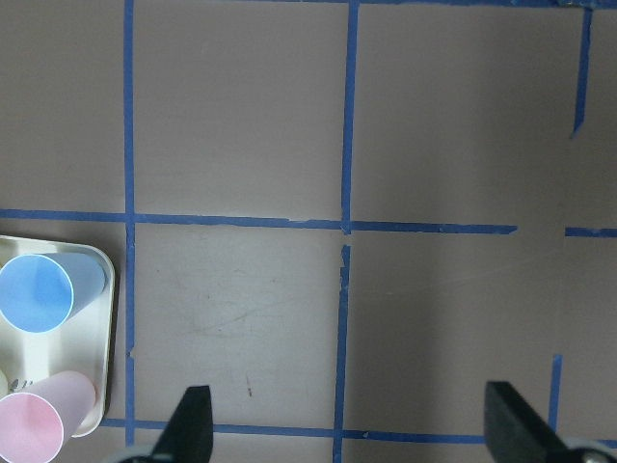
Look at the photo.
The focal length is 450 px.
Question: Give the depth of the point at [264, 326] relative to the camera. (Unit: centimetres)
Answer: about 50.5 cm

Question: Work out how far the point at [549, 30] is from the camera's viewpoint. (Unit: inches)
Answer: about 18.4 in

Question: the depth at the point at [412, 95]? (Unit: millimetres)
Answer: about 478 mm

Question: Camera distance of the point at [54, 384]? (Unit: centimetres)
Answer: about 46.5 cm

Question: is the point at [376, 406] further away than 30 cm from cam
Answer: yes

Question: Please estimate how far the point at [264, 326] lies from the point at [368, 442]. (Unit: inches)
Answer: about 7.1 in

